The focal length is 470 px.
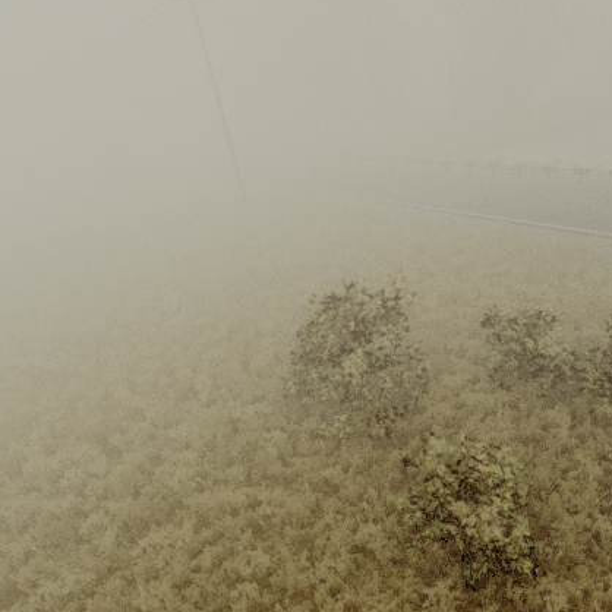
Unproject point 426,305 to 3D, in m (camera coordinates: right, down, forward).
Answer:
(4.03, 0.00, 15.26)

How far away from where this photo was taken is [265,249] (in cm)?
2411

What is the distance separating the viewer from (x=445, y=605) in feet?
20.6

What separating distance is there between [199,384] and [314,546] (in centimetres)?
634

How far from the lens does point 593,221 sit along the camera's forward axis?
19.5 meters

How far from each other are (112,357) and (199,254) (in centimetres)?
1120

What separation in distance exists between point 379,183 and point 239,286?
1798 cm

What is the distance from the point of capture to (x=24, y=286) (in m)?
25.0

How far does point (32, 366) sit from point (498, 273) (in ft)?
52.9

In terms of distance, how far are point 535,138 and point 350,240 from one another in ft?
99.9

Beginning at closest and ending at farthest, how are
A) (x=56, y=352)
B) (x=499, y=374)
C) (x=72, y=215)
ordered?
1. (x=499, y=374)
2. (x=56, y=352)
3. (x=72, y=215)

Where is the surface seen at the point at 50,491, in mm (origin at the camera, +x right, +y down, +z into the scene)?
(-5641, 4175, 10768)

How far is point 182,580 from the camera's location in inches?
309

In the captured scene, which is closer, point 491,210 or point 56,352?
point 56,352

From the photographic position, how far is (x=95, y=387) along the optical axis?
1402 cm

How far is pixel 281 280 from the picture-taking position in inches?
802

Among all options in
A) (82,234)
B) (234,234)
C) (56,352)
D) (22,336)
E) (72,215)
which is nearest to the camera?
(56,352)

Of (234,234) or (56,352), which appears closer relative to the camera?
(56,352)

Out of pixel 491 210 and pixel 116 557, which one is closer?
pixel 116 557

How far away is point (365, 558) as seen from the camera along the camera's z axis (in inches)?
297

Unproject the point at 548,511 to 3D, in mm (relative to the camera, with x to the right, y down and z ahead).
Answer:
(4108, 3478, 7157)
